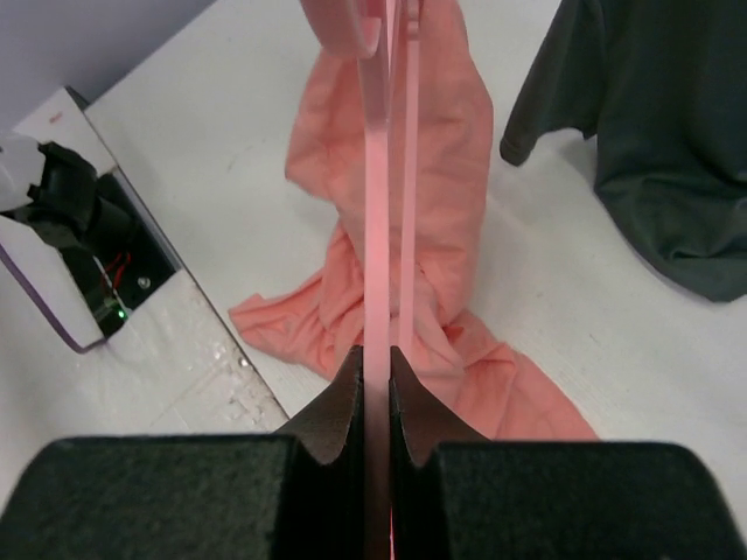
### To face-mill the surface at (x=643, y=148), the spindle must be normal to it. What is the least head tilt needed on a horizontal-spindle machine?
8°.

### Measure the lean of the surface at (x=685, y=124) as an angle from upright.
8°.

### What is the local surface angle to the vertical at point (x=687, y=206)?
42°.

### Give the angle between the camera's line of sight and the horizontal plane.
67°.

